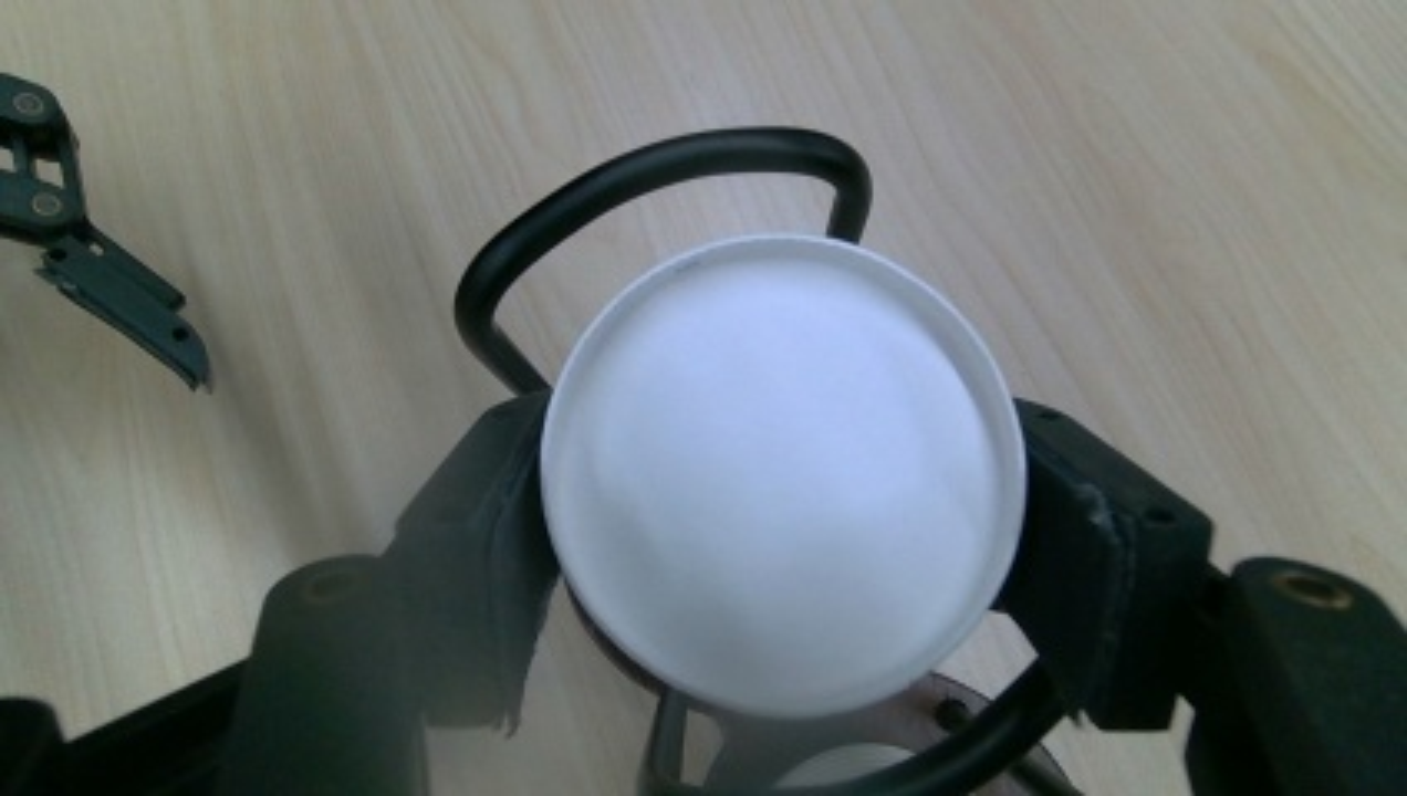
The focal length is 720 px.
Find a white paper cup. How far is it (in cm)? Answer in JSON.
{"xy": [784, 456], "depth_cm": 7.6}
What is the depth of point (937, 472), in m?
0.08
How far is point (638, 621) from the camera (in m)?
0.07
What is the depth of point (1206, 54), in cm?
24.8
